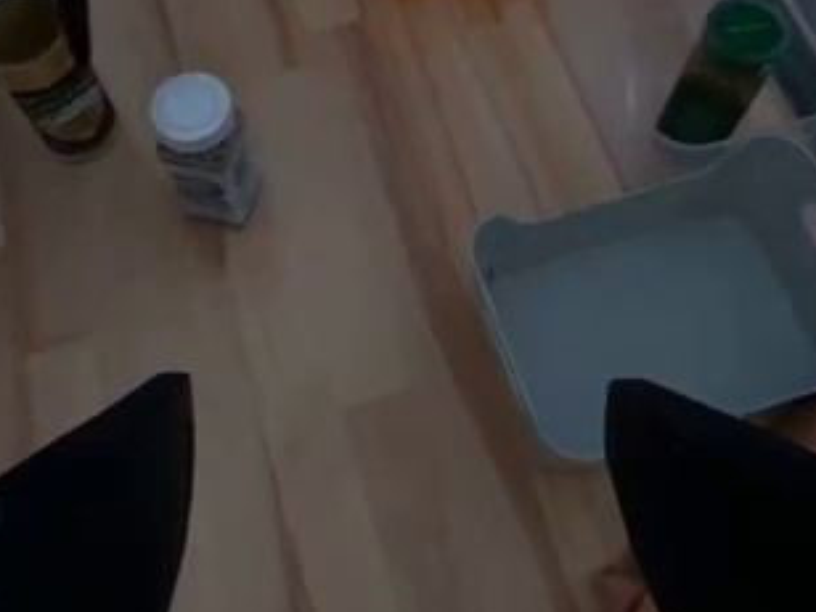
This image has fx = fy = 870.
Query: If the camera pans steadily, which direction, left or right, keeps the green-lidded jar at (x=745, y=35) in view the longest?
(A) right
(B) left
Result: A
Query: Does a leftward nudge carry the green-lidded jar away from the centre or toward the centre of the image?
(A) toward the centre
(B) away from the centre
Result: A
